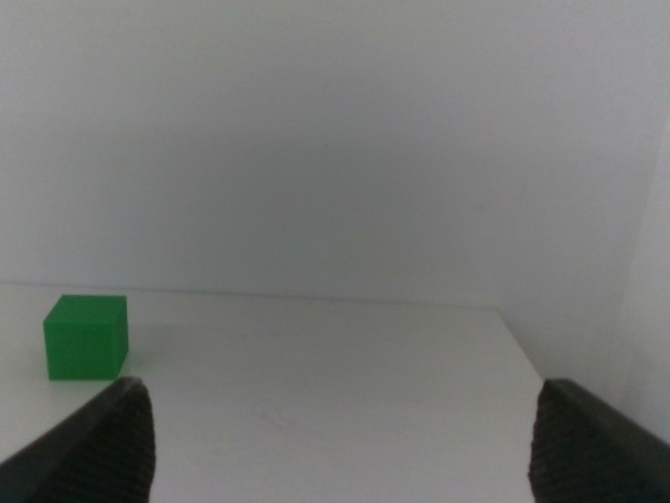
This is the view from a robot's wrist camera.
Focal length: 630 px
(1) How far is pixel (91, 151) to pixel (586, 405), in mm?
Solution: Around 580 mm
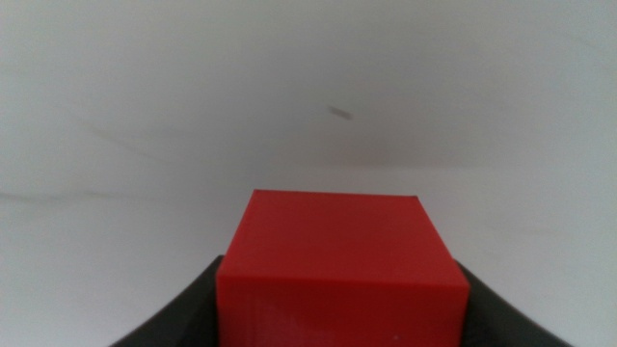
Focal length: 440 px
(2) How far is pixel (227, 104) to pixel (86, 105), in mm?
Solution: Around 59 mm
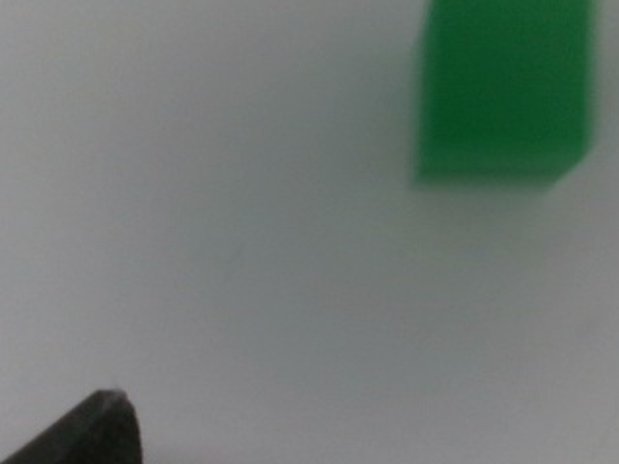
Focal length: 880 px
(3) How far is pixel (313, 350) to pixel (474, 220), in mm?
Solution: Around 70 mm
